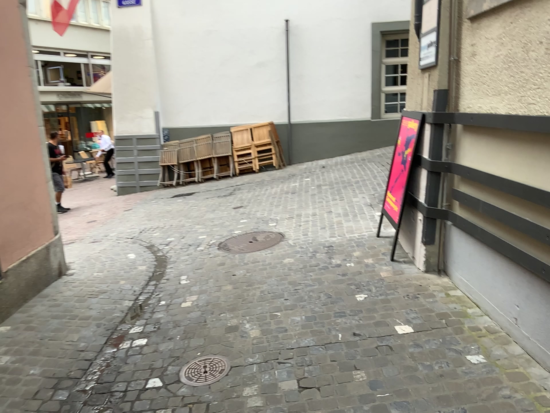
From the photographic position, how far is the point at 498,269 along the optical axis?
2602 mm

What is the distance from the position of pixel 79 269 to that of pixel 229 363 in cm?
243

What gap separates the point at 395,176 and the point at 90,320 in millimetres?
2671

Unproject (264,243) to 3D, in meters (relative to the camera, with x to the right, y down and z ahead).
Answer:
(-0.06, 0.37, 4.63)

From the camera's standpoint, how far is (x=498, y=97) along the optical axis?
8.38 feet

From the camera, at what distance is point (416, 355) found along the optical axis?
2.52 metres

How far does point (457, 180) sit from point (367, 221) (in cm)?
181

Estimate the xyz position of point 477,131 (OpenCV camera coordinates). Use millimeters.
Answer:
(1272, -464, 2812)

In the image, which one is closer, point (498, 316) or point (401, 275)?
point (498, 316)

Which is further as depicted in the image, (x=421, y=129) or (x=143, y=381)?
(x=421, y=129)

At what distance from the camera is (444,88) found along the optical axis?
3.25 meters

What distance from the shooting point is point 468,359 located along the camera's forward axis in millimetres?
2422

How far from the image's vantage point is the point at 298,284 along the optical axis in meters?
3.61

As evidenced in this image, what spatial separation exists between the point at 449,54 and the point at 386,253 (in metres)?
1.67

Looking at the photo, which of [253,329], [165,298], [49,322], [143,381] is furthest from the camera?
[165,298]

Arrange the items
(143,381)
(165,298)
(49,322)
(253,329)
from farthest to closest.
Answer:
(165,298) → (49,322) → (253,329) → (143,381)

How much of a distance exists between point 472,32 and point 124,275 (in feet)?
11.3

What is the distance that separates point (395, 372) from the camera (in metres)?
2.40

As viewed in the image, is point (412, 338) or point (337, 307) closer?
point (412, 338)

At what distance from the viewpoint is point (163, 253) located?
4.82m

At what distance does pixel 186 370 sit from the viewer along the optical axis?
105 inches

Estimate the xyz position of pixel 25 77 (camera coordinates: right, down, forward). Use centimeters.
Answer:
(-210, -111, 393)

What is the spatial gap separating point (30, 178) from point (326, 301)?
2722mm
